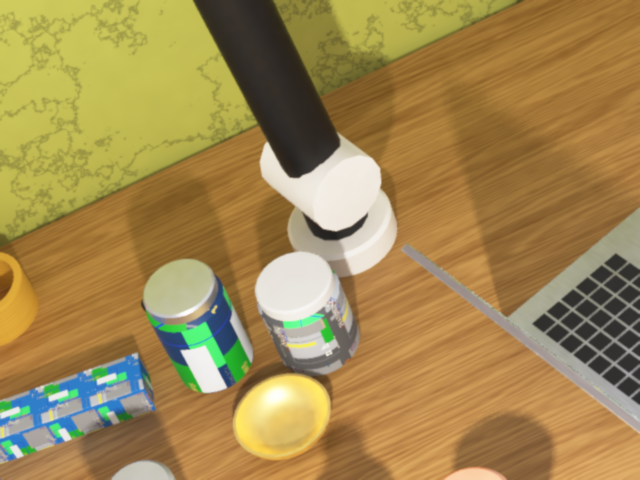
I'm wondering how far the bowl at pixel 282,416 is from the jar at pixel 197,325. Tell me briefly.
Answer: About 0.12 m, straight-line.
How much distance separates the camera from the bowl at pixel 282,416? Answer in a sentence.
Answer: The bowl at pixel 282,416 sits about 1.74 m away.
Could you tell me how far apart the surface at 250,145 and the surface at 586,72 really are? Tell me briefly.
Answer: Looks like 0.38 m.
